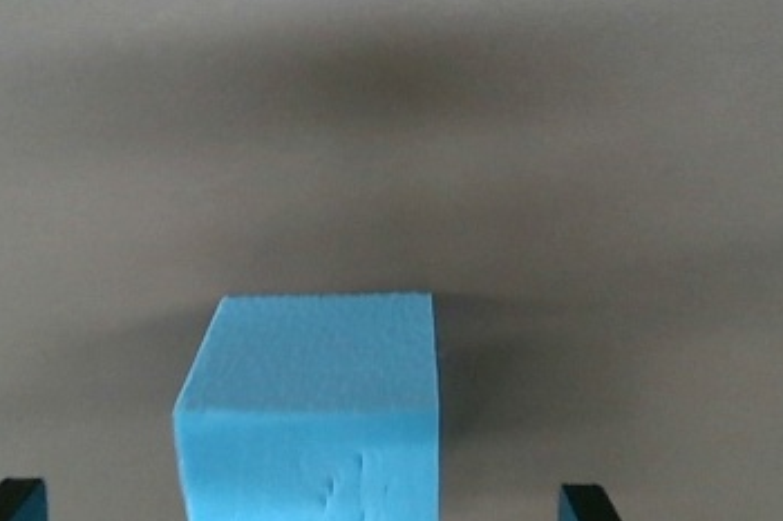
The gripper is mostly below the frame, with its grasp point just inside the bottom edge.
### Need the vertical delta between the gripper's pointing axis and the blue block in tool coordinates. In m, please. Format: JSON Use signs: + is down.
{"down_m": -0.007}

